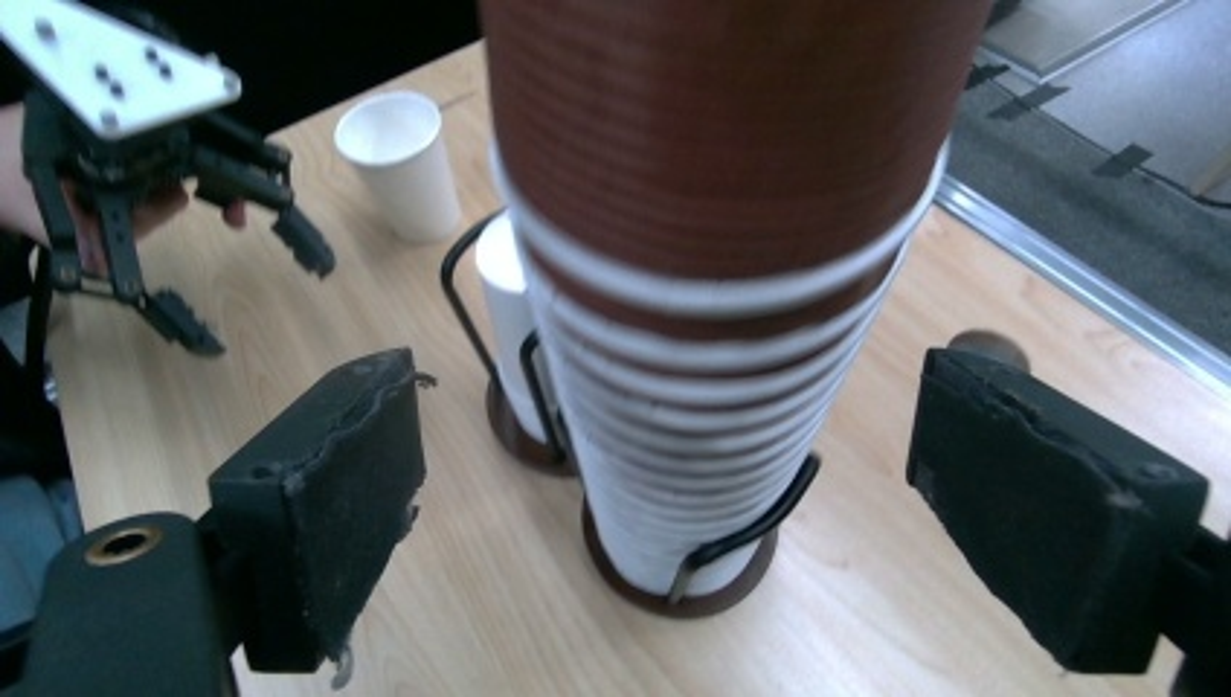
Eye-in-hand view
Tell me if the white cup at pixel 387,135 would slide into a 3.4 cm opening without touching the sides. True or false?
False
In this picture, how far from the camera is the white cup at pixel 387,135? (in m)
0.472 m from the camera.
